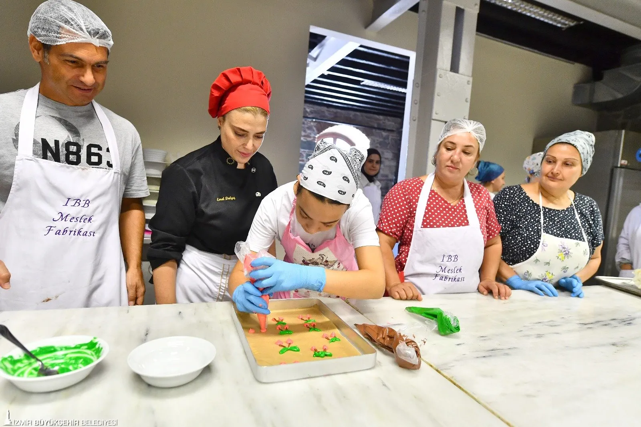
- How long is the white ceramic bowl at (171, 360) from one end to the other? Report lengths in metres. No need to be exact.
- 0.19 metres
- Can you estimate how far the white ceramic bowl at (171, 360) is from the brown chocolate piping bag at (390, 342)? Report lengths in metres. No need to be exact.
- 0.51 metres
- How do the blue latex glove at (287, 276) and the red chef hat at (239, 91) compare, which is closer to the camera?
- the blue latex glove
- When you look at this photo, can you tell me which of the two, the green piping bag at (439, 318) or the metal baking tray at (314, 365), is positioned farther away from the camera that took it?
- the green piping bag
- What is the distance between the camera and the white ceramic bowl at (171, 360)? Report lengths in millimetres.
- 951 millimetres
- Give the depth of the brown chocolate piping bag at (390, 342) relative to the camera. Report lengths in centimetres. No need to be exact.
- 108 centimetres
